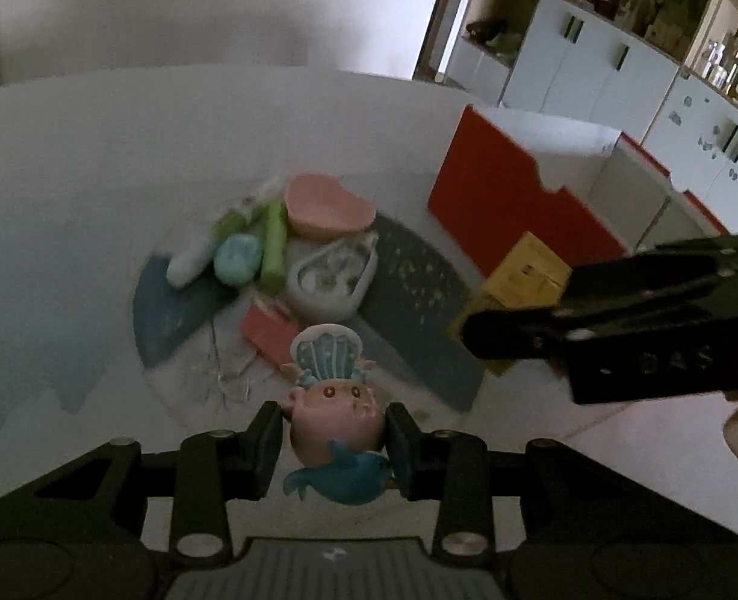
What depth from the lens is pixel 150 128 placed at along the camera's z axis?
14.56 inches

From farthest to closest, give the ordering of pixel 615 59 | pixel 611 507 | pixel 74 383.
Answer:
1. pixel 615 59
2. pixel 74 383
3. pixel 611 507

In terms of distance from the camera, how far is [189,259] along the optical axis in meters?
0.269

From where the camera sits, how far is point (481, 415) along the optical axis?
0.894ft

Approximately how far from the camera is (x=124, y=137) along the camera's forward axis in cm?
34.9

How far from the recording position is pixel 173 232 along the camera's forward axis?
11.64 inches

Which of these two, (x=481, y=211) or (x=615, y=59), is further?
(x=615, y=59)

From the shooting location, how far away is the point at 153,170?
0.331m

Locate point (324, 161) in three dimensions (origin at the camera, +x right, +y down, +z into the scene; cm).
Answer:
(-4.2, -13.4, 41.8)

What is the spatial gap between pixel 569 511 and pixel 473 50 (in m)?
3.271

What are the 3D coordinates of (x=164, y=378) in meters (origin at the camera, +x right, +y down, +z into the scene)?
(-0.112, 0.043, 0.224)

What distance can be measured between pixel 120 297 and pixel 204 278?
58 millimetres

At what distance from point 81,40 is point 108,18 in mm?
93

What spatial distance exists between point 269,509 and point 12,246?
0.817 ft

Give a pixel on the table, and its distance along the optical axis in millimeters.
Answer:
(37,241), 249 millimeters

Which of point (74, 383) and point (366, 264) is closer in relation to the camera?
point (74, 383)

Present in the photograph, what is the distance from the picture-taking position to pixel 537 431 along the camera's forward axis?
277 millimetres

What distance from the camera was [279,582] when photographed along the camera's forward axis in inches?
2.04
